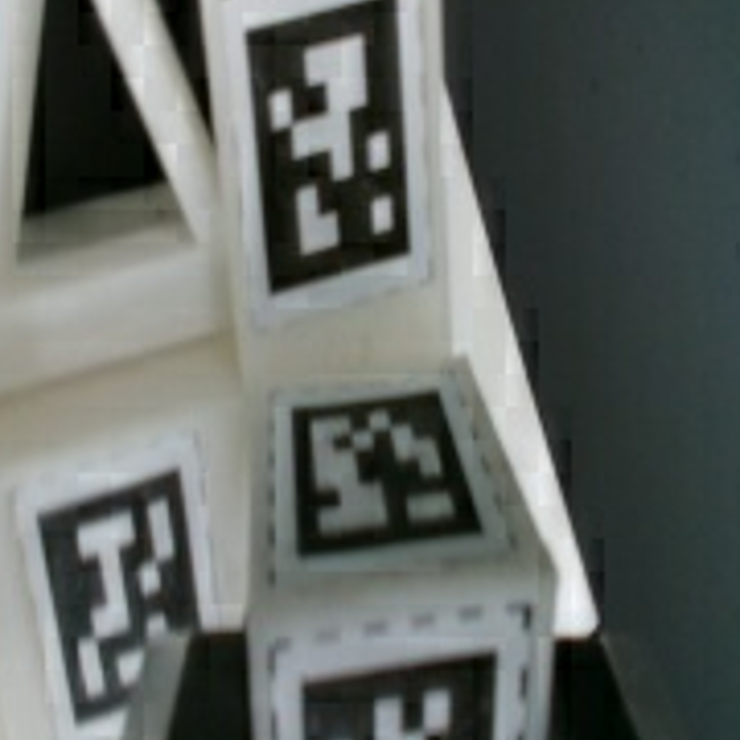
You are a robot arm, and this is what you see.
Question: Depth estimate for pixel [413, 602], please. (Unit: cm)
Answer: Roughly 6.5 centimetres.

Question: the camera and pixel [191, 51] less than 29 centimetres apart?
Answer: Yep

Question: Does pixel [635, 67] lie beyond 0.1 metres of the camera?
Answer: Yep

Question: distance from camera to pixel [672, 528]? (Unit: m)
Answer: Roughly 0.230 metres from the viewpoint.

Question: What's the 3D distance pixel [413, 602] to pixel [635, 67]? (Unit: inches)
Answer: Close to 6.4 inches.

